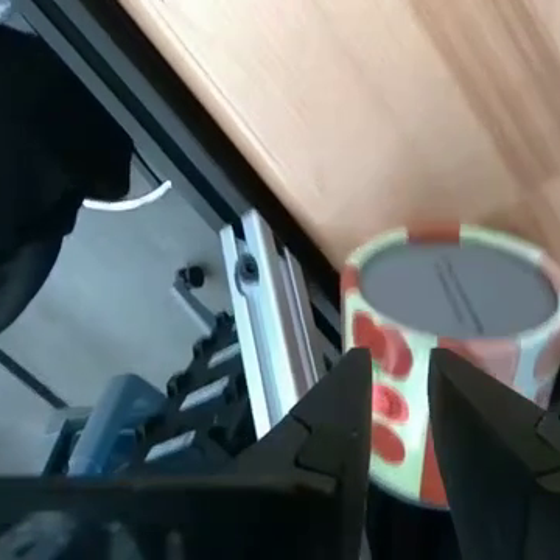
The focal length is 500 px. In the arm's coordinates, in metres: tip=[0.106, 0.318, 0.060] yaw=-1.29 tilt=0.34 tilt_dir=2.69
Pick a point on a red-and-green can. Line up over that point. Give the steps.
Red-and-green can: at (461, 336)
Where the gripper would land: (420, 297)
Gap right in the picture ≈ 0.011 m
Gap up in the picture ≈ -0.001 m
Picture right, in the arm's axes = (cos(yaw), sin(yaw)) = (cos(-1.29), sin(-1.29)) = (0.277, -0.961)
Picture up, in the arm's axes = (-sin(yaw), cos(yaw)) = (0.961, 0.277)
Move = gap right × picture right + gap up × picture up = 0.011 × (0.277, -0.961) + (-0.001) × (0.961, 0.277) = (0.002, -0.011) m
Goal = tip + move = (0.106, 0.318) + (0.002, -0.011) = (0.108, 0.307) m
Distance to move = √(0.002² + (-0.011)²) = 0.011 m
Lined up to begin with (within 0.02 m)? 0.011 < 0.02, so yes
